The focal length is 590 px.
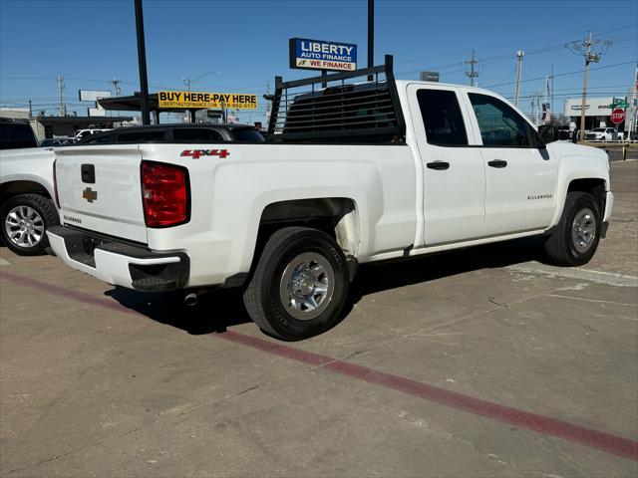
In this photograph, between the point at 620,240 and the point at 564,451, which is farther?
the point at 620,240

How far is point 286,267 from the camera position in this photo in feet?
14.5

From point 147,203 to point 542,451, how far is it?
2739 millimetres

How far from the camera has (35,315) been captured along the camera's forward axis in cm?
534

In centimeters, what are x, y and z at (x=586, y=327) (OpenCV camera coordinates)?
(222, 73, 485)

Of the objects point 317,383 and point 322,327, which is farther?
point 322,327

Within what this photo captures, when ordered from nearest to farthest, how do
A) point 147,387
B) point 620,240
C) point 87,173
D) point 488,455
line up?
point 488,455 < point 147,387 < point 87,173 < point 620,240

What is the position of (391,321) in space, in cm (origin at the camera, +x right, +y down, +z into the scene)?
(62, 71, 505)

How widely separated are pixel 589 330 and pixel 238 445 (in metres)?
3.18

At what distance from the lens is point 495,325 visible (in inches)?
193

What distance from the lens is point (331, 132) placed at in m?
6.00

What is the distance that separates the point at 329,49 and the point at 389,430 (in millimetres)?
18744

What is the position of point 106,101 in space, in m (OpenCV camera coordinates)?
(-11.74, -7.61, 32.31)

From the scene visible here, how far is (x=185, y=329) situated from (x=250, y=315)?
769 mm

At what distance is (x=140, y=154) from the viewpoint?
380 centimetres

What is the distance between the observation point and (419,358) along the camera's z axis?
13.7 ft

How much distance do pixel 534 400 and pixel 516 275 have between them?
3.29 m

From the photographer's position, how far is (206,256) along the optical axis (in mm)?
3955

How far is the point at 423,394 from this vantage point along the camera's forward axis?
11.8ft

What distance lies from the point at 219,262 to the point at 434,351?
169cm

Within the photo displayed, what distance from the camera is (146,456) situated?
2.93 metres

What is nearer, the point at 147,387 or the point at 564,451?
the point at 564,451

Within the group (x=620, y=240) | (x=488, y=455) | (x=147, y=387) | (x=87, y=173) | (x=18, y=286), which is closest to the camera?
(x=488, y=455)
